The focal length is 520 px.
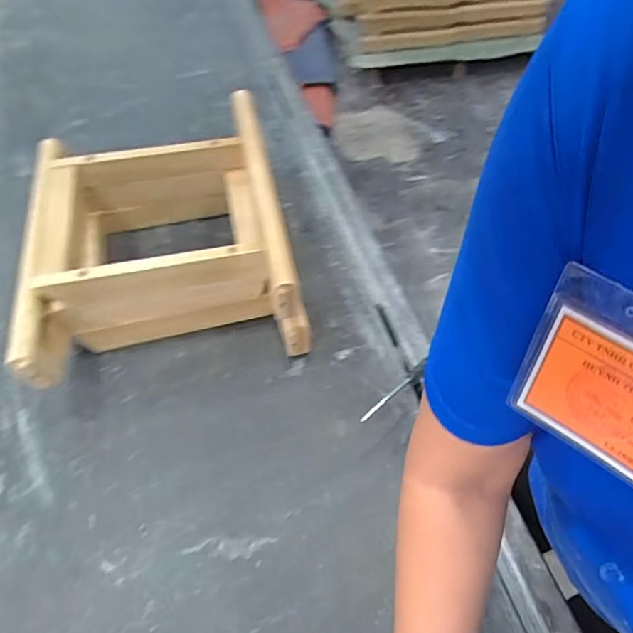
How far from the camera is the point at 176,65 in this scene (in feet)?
4.570

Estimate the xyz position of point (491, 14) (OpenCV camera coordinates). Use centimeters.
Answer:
(76.7, -125.8, 234.0)

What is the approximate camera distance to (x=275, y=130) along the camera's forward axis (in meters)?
1.222

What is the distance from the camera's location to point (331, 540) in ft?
2.010

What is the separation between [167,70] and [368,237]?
712mm

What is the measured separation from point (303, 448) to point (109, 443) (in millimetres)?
256

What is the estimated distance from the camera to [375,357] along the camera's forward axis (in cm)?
79.6

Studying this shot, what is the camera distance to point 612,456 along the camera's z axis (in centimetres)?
21.5

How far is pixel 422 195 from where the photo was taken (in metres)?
2.180

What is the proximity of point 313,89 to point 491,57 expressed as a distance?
82.3cm

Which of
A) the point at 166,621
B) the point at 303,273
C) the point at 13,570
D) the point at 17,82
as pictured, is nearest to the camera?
the point at 166,621

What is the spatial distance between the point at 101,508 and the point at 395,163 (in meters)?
1.976

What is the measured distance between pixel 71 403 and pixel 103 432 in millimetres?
71

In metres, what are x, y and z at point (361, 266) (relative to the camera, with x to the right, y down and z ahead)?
(0.086, -0.080, 0.932)

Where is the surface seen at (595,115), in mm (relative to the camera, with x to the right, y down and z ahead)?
(98, -69, 180)

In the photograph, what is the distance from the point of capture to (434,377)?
31.4 cm

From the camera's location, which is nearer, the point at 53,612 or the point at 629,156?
the point at 629,156

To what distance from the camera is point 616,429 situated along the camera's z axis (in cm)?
20.7

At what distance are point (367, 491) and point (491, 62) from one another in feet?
7.959

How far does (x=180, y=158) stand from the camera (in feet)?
3.136

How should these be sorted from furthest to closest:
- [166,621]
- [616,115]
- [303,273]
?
[303,273], [166,621], [616,115]

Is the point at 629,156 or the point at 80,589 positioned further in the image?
the point at 80,589

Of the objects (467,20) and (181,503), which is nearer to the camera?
(181,503)
